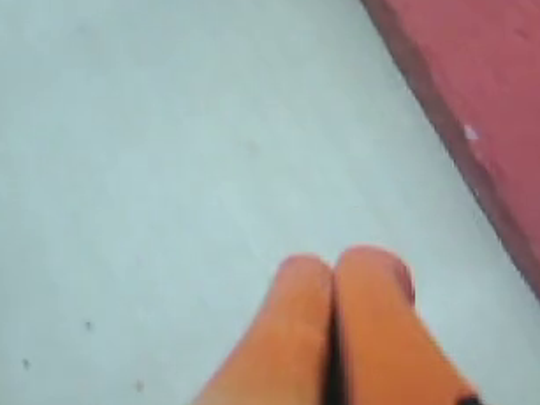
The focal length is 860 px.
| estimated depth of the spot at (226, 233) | 7.5 in |
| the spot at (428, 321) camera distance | 7.6 in |
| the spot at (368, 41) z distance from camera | 7.2 in |
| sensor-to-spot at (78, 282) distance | 7.6 in |
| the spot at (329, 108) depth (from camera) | 7.3 in |
